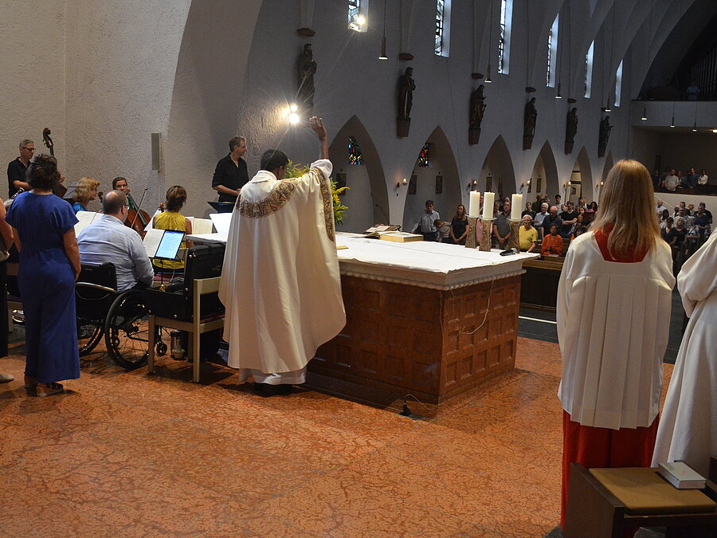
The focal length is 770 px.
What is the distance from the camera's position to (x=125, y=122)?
32.1ft

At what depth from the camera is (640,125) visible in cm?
2704

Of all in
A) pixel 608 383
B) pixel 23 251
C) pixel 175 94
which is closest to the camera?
pixel 608 383

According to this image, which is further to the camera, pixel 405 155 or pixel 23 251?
pixel 405 155

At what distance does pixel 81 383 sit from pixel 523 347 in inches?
151

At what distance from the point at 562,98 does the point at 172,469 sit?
67.3 ft

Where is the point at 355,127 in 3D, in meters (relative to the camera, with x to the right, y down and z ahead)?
(-0.05, -2.66, 14.38)

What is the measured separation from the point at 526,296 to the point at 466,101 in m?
8.63

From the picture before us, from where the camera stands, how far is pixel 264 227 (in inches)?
202

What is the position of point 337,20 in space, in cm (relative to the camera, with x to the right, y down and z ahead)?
(-36, -423, 1306)

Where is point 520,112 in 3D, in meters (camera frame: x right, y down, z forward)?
(4.21, -4.05, 19.88)

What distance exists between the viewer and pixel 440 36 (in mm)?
16335

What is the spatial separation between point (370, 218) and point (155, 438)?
1230cm

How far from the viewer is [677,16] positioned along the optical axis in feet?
82.0

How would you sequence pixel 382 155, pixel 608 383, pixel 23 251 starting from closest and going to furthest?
pixel 608 383
pixel 23 251
pixel 382 155

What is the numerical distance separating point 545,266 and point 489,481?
236 inches

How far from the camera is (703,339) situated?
3.21m

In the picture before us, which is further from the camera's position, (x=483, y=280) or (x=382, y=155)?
(x=382, y=155)

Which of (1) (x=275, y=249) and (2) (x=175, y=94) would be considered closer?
(1) (x=275, y=249)

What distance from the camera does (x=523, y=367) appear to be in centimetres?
620

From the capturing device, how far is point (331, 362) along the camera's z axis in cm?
559

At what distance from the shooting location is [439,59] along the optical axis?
16.1 m

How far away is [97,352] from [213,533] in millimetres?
3364
